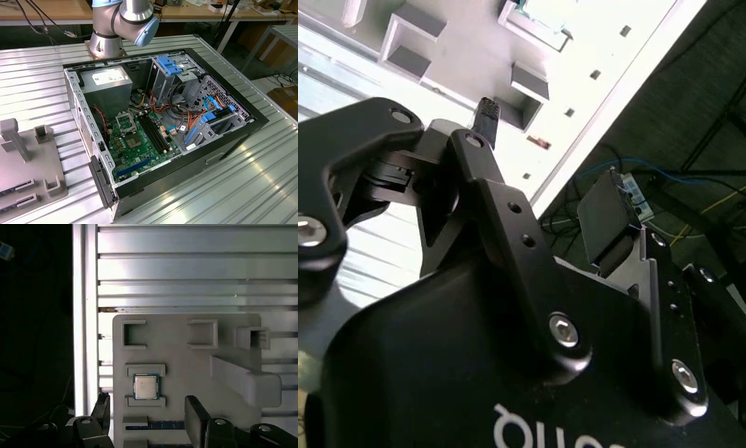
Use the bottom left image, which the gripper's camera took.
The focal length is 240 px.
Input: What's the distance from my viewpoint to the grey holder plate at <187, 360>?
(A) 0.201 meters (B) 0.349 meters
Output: B
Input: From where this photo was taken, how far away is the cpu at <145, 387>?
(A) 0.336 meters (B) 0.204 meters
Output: A
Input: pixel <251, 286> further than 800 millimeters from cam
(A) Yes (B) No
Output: B
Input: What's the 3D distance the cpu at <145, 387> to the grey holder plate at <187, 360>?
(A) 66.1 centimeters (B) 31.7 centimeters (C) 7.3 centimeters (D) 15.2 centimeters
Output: C
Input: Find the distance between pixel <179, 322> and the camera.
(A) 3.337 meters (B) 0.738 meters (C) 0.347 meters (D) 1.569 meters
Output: C
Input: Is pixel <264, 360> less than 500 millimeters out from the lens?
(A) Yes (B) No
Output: A
